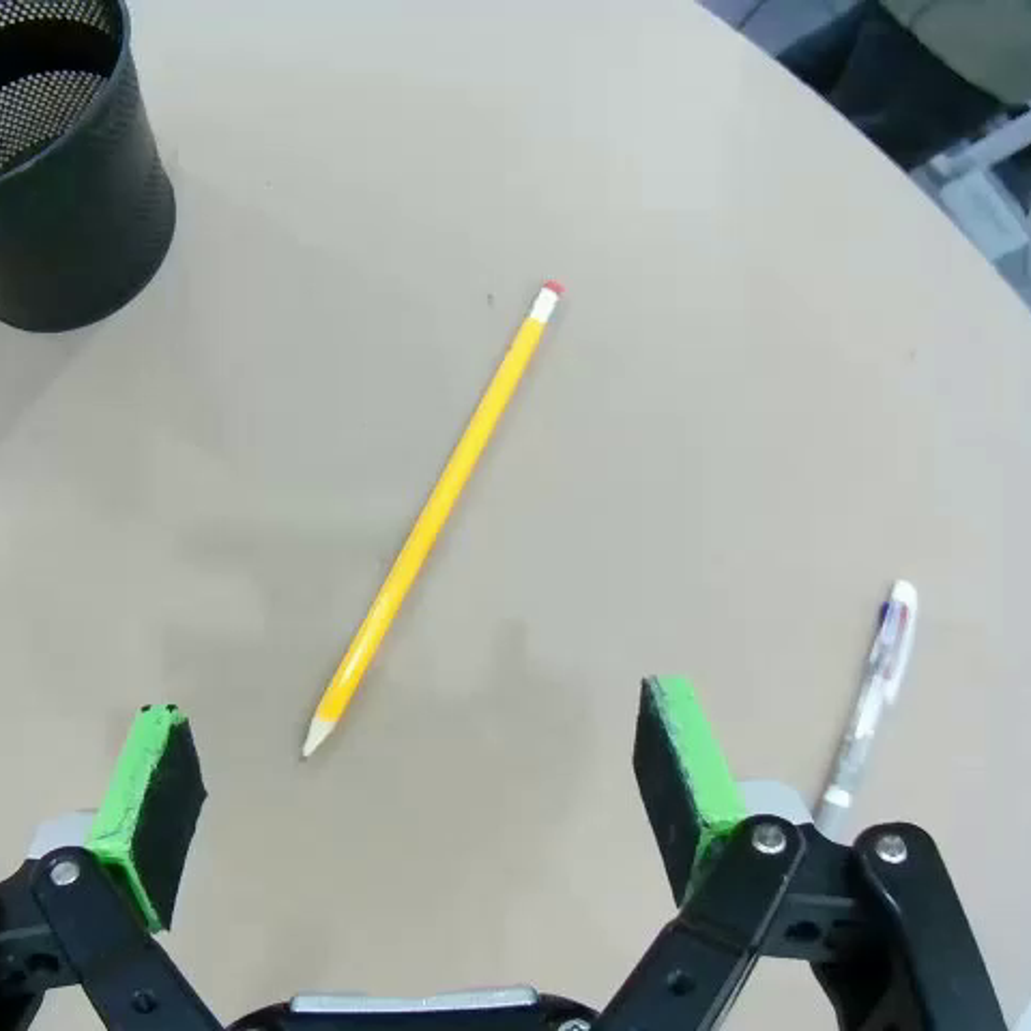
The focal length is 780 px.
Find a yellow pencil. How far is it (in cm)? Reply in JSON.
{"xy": [434, 516], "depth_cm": 25.2}
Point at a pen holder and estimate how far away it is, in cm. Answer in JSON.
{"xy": [59, 237], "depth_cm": 18.7}
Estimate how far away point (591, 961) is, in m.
0.25
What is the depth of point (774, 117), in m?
0.29
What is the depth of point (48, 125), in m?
0.22
